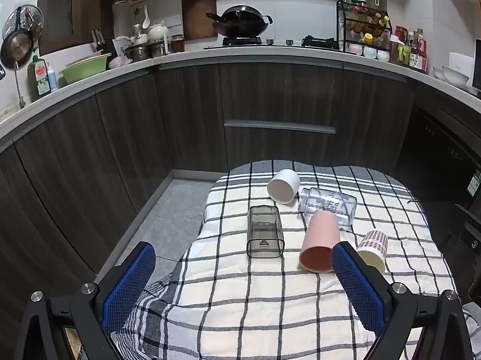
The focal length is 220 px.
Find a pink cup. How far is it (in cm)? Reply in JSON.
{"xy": [322, 232], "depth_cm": 35.3}
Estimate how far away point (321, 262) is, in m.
0.36
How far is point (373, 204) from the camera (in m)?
0.49
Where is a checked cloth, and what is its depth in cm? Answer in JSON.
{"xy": [235, 326], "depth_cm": 28.2}
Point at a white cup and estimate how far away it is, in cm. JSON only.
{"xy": [283, 187], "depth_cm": 49.2}
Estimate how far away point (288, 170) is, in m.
0.52
